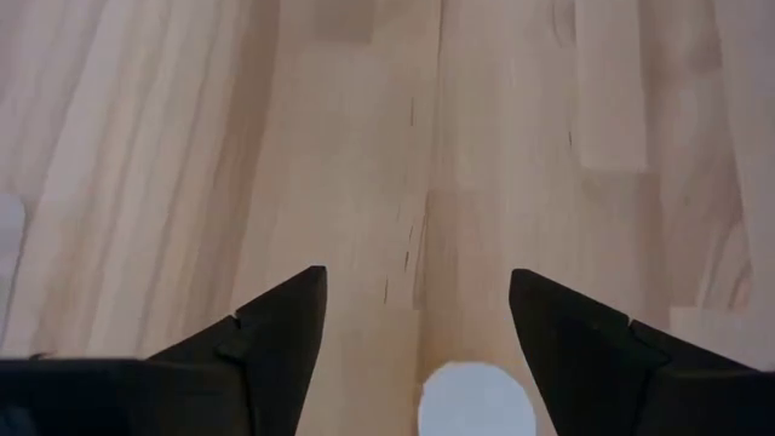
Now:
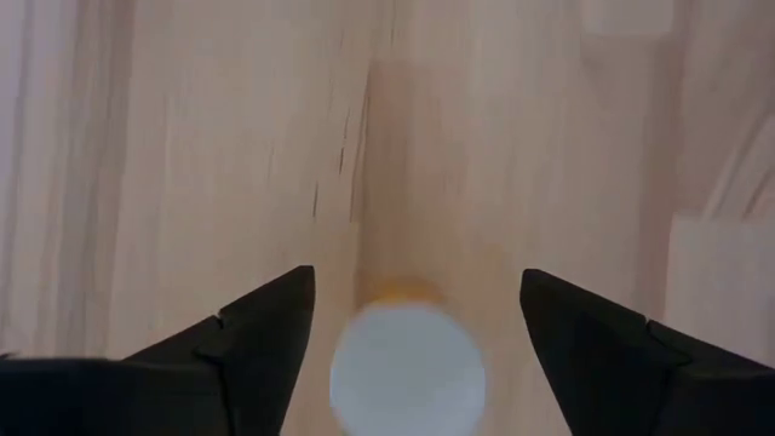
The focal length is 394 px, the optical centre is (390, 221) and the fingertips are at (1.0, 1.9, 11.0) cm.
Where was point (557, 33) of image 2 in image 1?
[563, 167]
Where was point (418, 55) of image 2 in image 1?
[465, 182]
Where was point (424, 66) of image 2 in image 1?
[470, 190]
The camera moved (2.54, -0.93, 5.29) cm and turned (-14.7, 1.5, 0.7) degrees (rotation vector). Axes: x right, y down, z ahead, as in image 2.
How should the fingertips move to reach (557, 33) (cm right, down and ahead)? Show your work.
Same point in image 1: (563, 167)
Lens distortion: small, but the point shifts too little to triangulate reliably
Depth by eye ≈ 17.4 cm
Right of the camera ≈ 7.5 cm
Down from the camera ≈ -8.4 cm
From the fingertips = (right, down, depth) − fingertips = (7.5, -8.4, 17.4) − (1.0, 1.9, 11.0) = (6.5, -10.3, 6.4) cm
Would closing now pinch that exact spot? no
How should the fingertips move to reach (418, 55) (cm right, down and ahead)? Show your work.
Same point in image 1: (465, 182)
Lens distortion: small
Corrected for the turn = (465, 182) rotated by (14.7, -1.5, -0.7) degrees = (457, 74)
Parallax in x = 457 − 418 = 39 px
Pixels from centre = 457 − 390 = 67 px
Depth = (focal length × move right − pixels from centre × move ahead) ÷ parallax = (394 × 2.54 − 67 × 5.29) ÷ 39 = (1000.76 − 354.43) ÷ 39 = 646.33 ÷ 39 = 16.6 cm
Right of the camera = (x − centre x) × depth ÷ focal length = (418 − 390) × 16.6 ÷ 394 = 1.2 cm
Down from the camera = (y − centre y) × depth ÷ focal length = (55 − 221) × 16.6 ÷ 394 = -7.0 cm
From the fingertips = (right, down, depth) − fingertips = (1.2, -7.0, 16.6) − (1.0, 1.9, 11.0) = (0.2, -8.9, 5.6) cm
Would closing now pinch that exact spot? no
